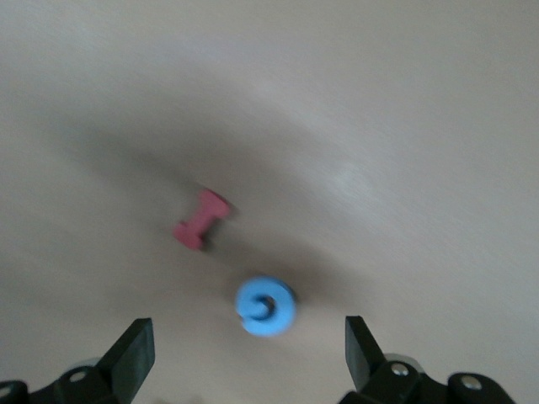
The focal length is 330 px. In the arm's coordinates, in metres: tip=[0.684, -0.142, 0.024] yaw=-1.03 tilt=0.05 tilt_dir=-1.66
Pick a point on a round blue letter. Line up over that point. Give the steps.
Round blue letter: at (265, 306)
Spot straight below the gripper: (250, 303)
Offset right in the picture ~ 0.008 m
Offset up in the picture ~ -0.002 m
Picture right, in the arm's axes = (cos(yaw), sin(yaw)) = (cos(-1.03), sin(-1.03)) = (0.515, -0.857)
Picture up, in the arm's axes = (-sin(yaw), cos(yaw)) = (0.857, 0.515)
Move = offset right * picture right + offset up * picture up = 0.008 * (0.515, -0.857) + (-0.002) * (0.857, 0.515) = (0.002, -0.008) m
Target = tip + move = (0.684, -0.142) + (0.002, -0.008) = (0.686, -0.150) m
Distance to move = sqrt(0.002**2 + (-0.008)**2) = 0.008 m
Lined up to begin with (within 0.02 m)? 0.008 < 0.02, so yes
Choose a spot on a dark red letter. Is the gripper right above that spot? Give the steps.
Dark red letter: at (202, 220)
Spot straight below the gripper: (250, 303)
Offset right in the picture ~ -0.026 m
Offset up in the picture ~ 0.048 m
Picture right, in the arm's axes = (cos(yaw), sin(yaw)) = (cos(-1.03), sin(-1.03)) = (0.515, -0.857)
Picture up, in the arm's axes = (-sin(yaw), cos(yaw)) = (0.857, 0.515)
Move = offset right * picture right + offset up * picture up = -0.026 * (0.515, -0.857) + 0.048 * (0.857, 0.515) = (0.028, 0.047) m
Target = tip + move = (0.684, -0.142) + (0.028, 0.047) = (0.712, -0.095) m
Distance to move = sqrt(0.028**2 + 0.047**2) = 0.055 m
Lined up (within 0.02 m)? 0.055 >= 0.02, so no
